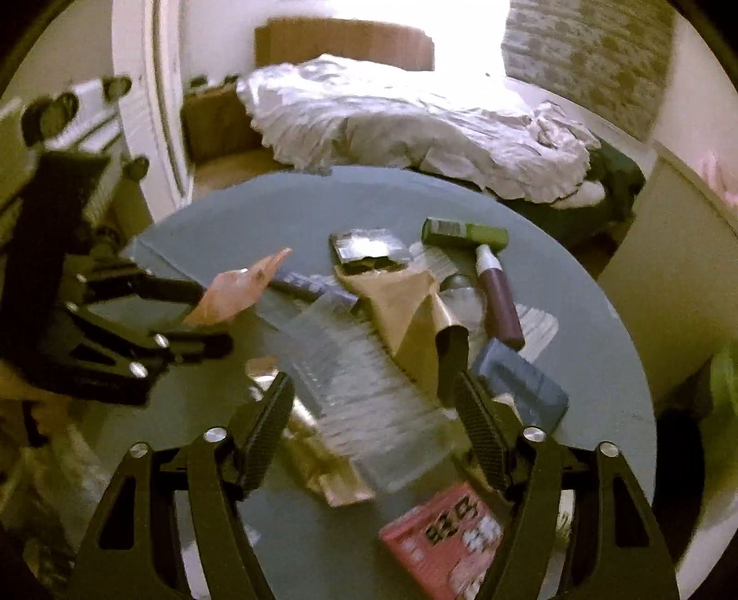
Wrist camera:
the orange bag at (230, 295) depth (from camera) (cm): 16.2
the purple tube at (501, 300) z-depth (cm): 19.8
relative depth the surface at (154, 196) wrt the black packet at (369, 246) (cm): 54.7
